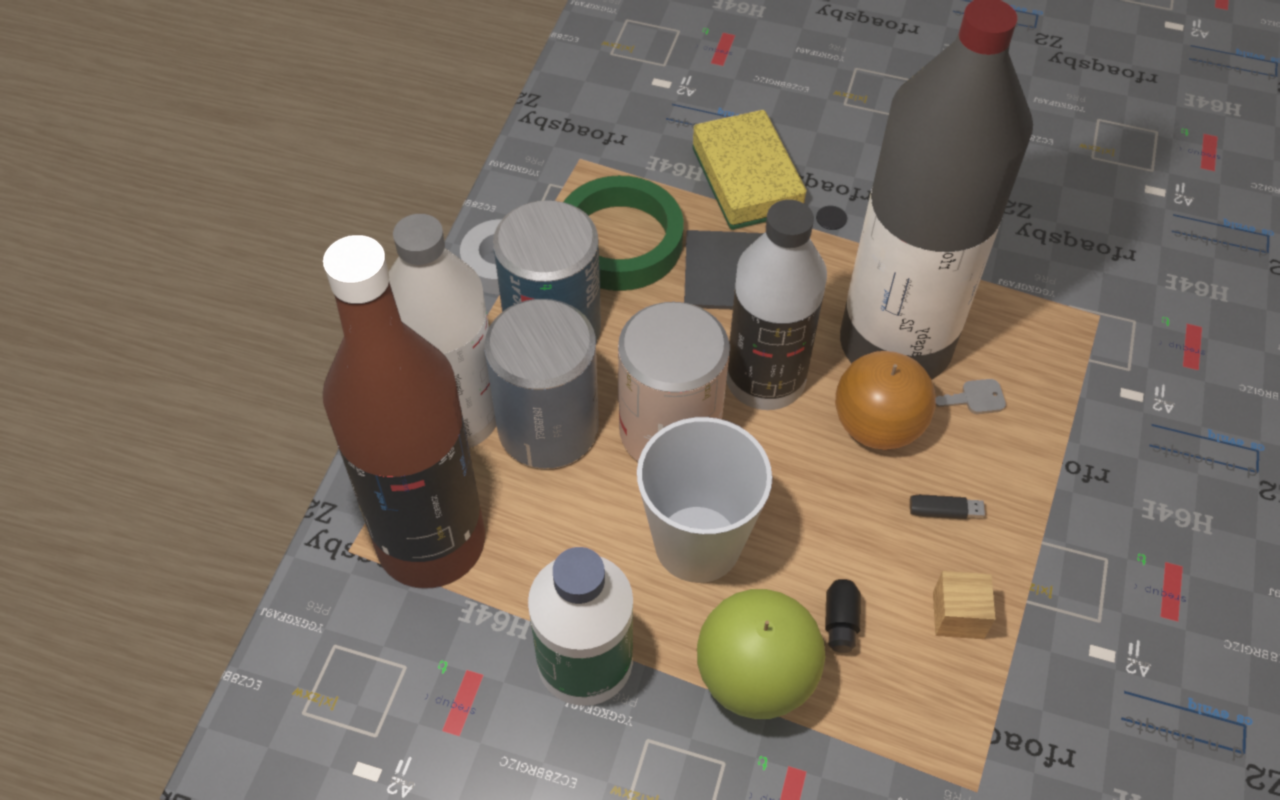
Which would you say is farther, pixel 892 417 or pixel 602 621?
pixel 892 417

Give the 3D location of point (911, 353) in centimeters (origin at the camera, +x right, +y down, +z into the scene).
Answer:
(19.6, -3.4, 93.8)

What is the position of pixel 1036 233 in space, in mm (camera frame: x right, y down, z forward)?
(324, -136, 1058)

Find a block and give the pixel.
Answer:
[963,605]

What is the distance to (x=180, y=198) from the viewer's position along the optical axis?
2.088m

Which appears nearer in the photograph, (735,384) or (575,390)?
(575,390)

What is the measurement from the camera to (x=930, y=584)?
2.895 ft

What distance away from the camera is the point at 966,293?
0.895 m

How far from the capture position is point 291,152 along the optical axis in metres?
2.146

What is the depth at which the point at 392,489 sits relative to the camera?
2.511 feet

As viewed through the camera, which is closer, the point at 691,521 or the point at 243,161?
the point at 691,521

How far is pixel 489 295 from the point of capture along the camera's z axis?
1.019 metres

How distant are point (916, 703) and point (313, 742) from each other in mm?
385

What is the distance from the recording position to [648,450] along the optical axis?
82.9cm

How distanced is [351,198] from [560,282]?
50.65 inches

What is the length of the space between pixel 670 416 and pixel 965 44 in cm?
29.8

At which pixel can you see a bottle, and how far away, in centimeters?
(582,627), 75.2 centimeters

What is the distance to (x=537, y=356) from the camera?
0.851 metres

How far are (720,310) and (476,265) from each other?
0.193 metres
